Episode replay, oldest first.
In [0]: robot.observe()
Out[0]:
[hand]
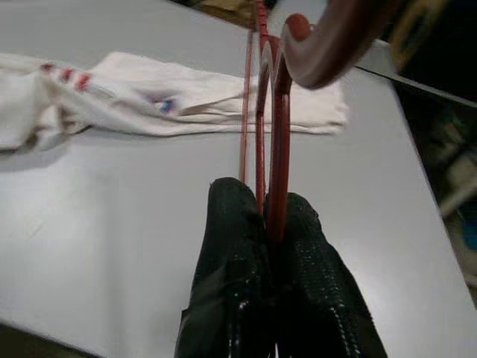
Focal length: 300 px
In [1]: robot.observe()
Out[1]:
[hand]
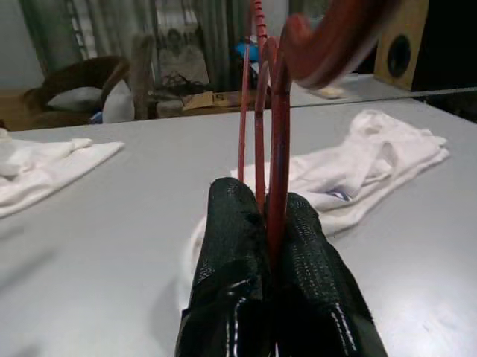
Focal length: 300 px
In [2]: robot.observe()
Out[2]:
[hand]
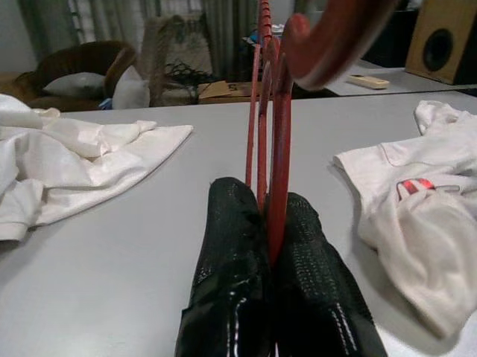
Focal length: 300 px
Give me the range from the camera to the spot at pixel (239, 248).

The depth is 6.0 cm.

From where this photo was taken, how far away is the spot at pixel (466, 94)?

72.7 cm.

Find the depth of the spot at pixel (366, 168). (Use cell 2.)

I'd say 38.9 cm.

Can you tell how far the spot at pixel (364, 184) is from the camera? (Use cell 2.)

35.4 cm, roughly.

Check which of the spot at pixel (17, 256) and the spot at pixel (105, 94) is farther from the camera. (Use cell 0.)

The spot at pixel (105, 94) lies farther out.

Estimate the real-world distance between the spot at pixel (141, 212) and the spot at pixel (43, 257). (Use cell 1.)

About 11.1 cm, straight-line.

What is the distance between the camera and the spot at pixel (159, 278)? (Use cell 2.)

Roughly 25.0 cm.

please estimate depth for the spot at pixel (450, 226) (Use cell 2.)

22.3 cm.

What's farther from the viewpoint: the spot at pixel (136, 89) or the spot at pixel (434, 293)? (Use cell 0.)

The spot at pixel (136, 89).

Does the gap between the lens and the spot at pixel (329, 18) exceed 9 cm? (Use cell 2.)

Nope

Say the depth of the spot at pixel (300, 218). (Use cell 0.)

Around 7.3 cm.

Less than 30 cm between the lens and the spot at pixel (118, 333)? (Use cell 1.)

Yep

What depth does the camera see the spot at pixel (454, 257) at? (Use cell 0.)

About 34.0 cm.

